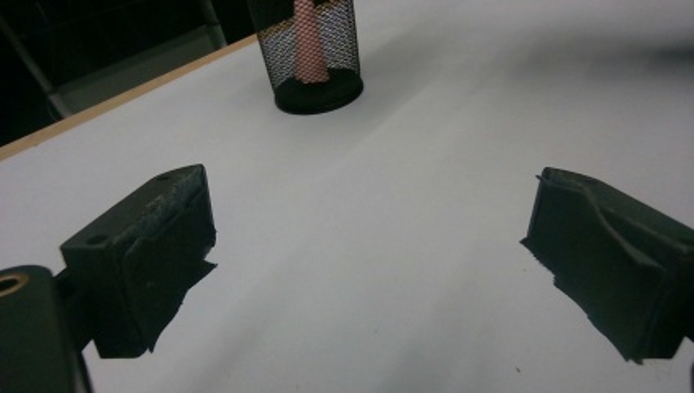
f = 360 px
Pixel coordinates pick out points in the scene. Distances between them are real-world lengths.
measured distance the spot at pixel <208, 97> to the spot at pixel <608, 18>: 44.4 cm
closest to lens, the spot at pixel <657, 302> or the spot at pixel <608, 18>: The spot at pixel <657, 302>
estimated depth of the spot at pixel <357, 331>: 15.1 cm
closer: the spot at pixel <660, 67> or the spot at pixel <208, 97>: The spot at pixel <660, 67>
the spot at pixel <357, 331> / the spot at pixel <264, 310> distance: 4.6 cm
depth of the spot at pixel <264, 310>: 16.5 cm
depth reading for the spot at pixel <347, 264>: 17.9 cm
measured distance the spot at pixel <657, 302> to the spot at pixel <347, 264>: 13.1 cm
